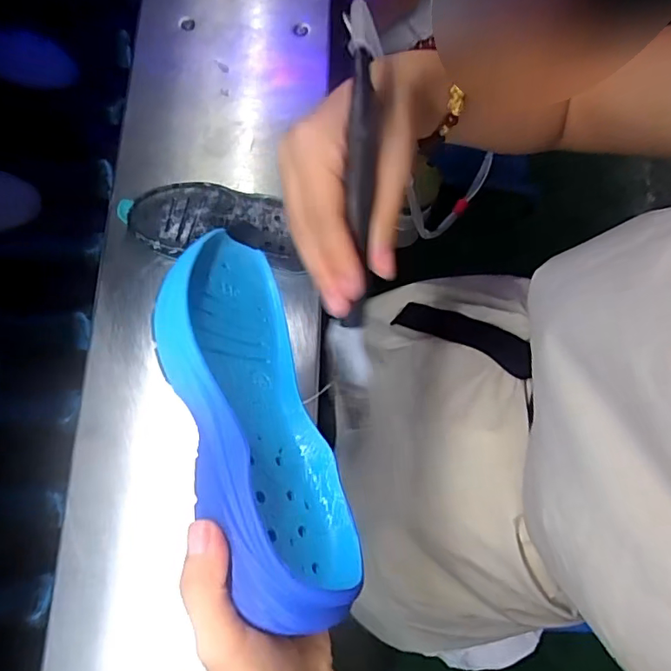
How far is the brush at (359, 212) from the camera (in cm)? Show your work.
Edge pixels: (357, 48), (345, 425)
True span across the line of sight ≈ 18.3 cm
Span in pixels = √((357 - 345)² + (425 - 48)²) = 377 px
Focal length ≈ 520 px
Distance = focal length · true span / span in pixels = 520 · 18.3 / 377 = 25.2 cm
